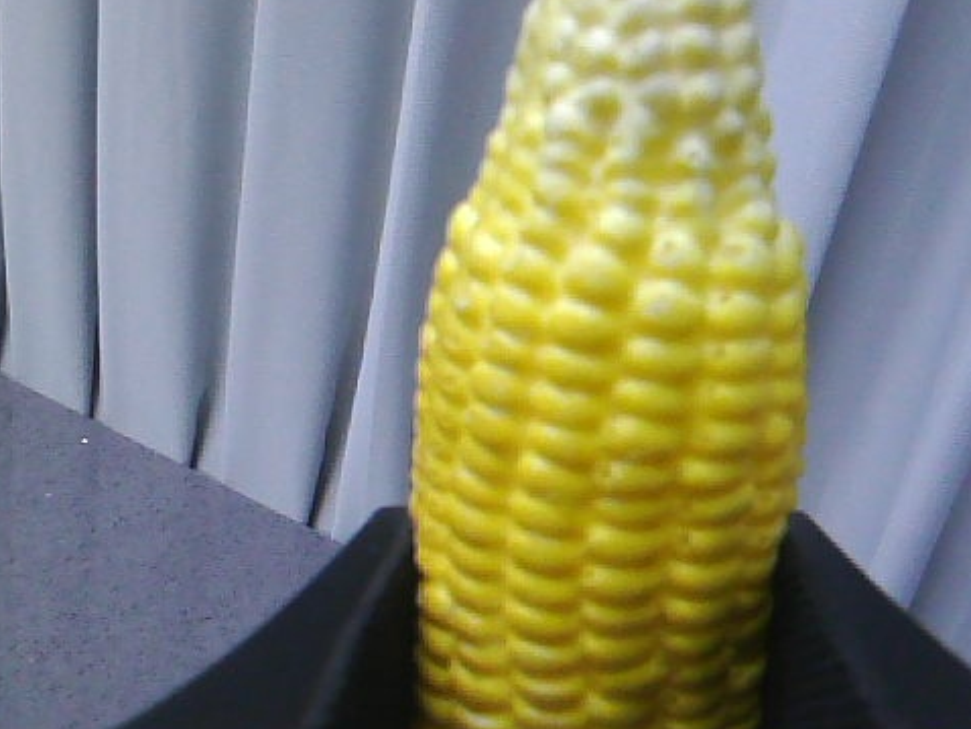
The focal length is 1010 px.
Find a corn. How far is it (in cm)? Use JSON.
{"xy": [610, 405], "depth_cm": 9.2}
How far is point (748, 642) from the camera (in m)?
0.103
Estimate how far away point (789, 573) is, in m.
0.100
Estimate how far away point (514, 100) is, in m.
0.099
